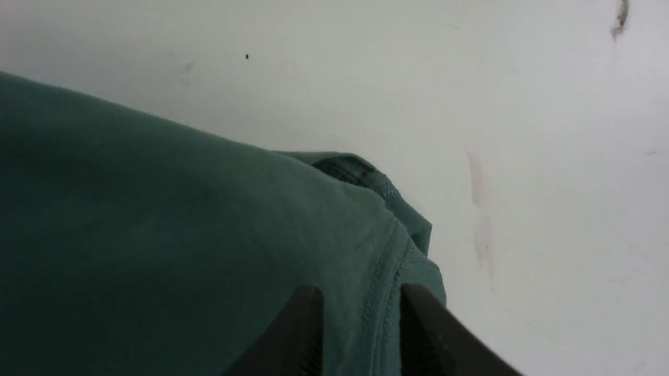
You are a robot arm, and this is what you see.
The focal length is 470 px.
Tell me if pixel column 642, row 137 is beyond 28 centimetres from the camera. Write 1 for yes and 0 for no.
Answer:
0
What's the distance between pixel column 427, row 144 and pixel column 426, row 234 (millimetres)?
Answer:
about 41 millimetres
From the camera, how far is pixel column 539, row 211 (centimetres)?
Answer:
about 21.3 centimetres
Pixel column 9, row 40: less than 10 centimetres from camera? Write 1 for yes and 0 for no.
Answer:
0
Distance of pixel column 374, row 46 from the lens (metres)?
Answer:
about 0.204 metres
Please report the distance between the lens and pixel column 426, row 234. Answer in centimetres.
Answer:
about 21.7 centimetres
